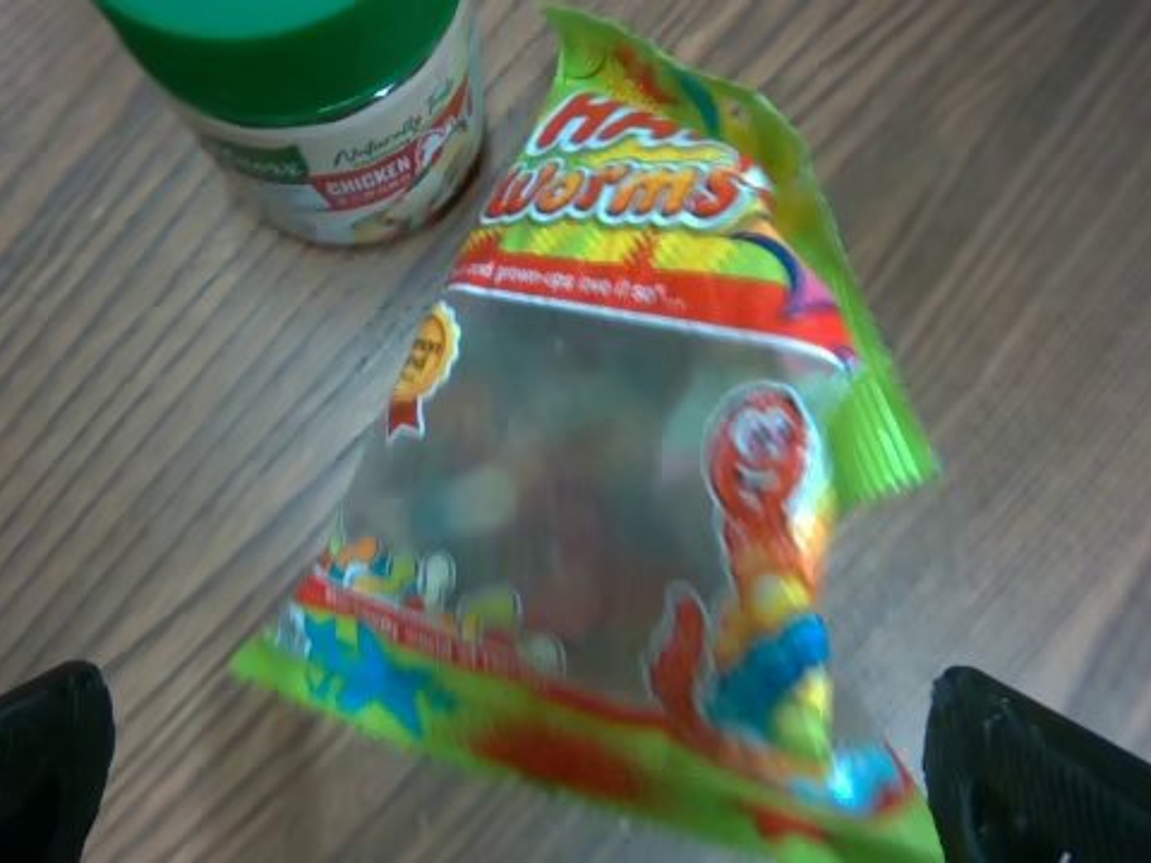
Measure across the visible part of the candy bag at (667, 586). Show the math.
Actual span ≈ 10.9 cm
Endpoints: (571, 789), (836, 233)
Span in pixels = √((836 − 571)² + (789 − 233)²) = 616 px
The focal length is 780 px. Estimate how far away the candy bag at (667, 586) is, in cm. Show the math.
Depth = focal length × actual span ÷ span in pixels = 780 × 10.9 ÷ 616 = 13.8 cm
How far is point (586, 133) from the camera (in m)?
0.165
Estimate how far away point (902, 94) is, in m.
0.201
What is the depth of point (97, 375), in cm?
19.4
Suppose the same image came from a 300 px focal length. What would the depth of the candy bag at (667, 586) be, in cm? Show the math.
Depth = focal length × actual span ÷ span in pixels = 300 × 10.9 ÷ 616 = 5.3 cm
